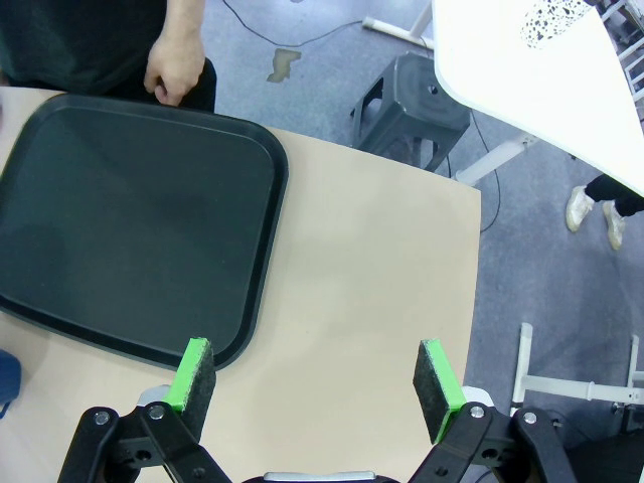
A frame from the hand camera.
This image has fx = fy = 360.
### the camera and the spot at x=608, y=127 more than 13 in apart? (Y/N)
Y

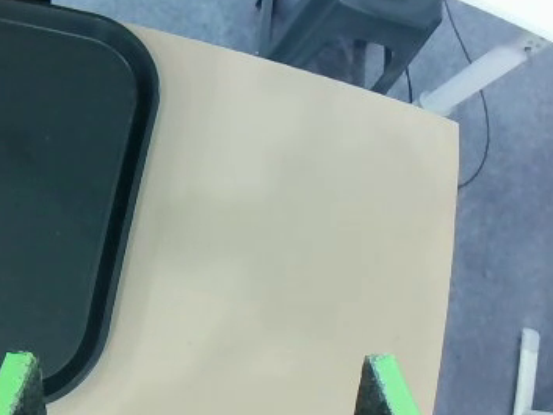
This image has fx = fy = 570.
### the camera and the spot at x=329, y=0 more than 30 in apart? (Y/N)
Y

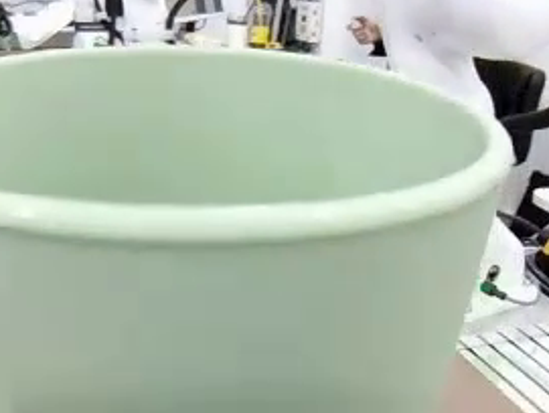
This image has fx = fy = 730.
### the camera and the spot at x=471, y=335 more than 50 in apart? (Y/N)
N

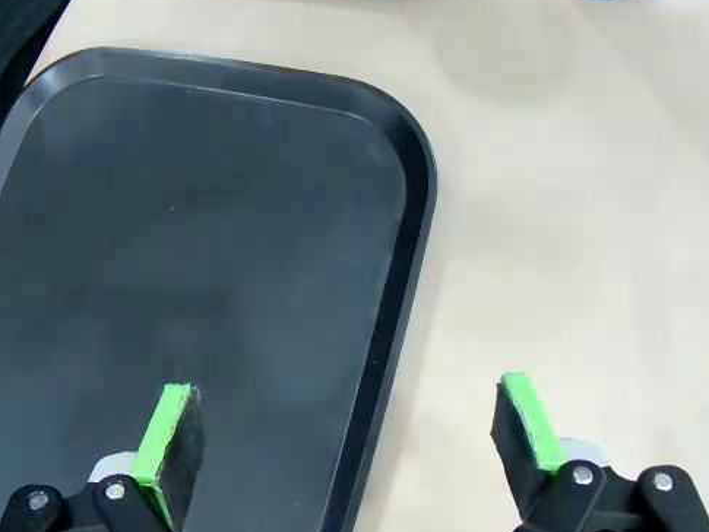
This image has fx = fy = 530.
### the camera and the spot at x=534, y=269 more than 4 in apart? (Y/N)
Y

